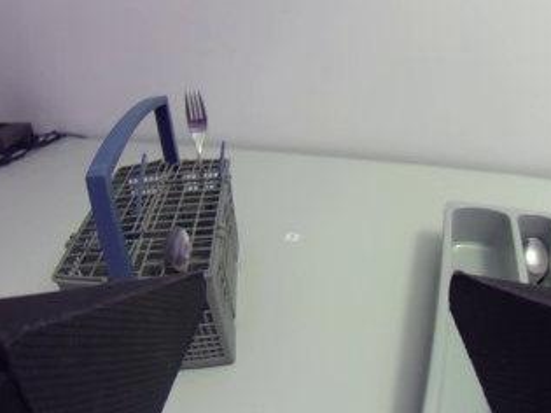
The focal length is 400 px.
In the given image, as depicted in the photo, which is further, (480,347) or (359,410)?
(359,410)

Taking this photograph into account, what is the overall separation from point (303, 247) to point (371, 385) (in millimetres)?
224

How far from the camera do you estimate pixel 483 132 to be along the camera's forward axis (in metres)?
0.635

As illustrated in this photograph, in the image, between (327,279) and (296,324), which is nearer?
(296,324)

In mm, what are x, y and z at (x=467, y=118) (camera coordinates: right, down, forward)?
(338, -155, 633)

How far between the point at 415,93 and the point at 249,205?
13.63 inches

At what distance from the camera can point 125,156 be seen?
831 millimetres

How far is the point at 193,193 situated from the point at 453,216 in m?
0.308

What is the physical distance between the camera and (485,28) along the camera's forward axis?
21.45 inches

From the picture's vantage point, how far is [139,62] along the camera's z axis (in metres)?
0.805

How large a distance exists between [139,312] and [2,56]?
131.5cm

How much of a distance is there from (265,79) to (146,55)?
0.285 m

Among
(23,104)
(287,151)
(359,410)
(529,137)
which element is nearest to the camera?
(359,410)

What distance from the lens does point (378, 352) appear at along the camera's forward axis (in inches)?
14.08

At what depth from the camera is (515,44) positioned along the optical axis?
0.539m

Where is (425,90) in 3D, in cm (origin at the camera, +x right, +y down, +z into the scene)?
(25.9, -20.3, 63.7)

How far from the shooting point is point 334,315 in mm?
407

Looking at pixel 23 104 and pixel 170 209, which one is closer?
pixel 170 209

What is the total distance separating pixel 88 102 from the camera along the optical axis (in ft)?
3.006

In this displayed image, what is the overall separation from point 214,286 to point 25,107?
1.082 metres

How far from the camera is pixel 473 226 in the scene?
1.513 feet

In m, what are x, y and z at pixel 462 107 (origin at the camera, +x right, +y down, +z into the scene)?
(0.326, -0.173, 0.628)

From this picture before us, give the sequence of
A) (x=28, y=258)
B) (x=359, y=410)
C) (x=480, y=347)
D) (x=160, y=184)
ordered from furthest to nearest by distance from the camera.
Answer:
(x=28, y=258), (x=160, y=184), (x=359, y=410), (x=480, y=347)
